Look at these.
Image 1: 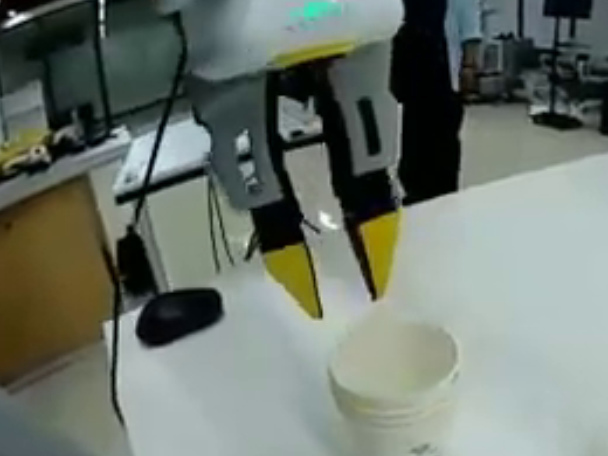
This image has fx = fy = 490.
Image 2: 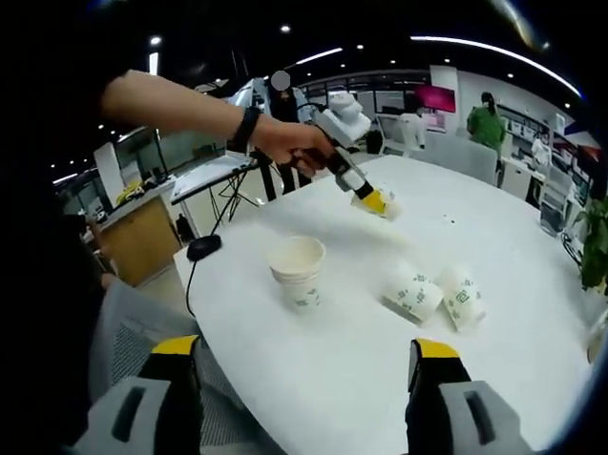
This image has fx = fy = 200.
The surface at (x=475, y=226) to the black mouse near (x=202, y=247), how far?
My estimate is 727 millimeters.
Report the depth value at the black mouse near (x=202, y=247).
The camera is 443 millimeters from the black mouse near (x=202, y=247).
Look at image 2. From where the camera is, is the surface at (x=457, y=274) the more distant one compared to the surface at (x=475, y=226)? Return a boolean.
false
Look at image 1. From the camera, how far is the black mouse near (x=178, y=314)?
498 millimeters from the camera.
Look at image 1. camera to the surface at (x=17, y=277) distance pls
Its depth is about 1643 millimeters.
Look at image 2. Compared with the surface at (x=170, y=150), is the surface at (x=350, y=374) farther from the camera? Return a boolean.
false
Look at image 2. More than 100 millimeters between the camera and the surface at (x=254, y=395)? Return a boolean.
true
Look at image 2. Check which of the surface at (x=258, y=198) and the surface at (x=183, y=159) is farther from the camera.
The surface at (x=183, y=159), I'd say.
